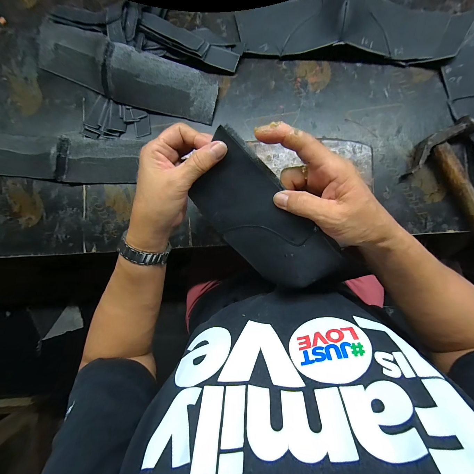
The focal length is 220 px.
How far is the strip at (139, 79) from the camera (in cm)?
34.4
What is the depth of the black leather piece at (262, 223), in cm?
23.0
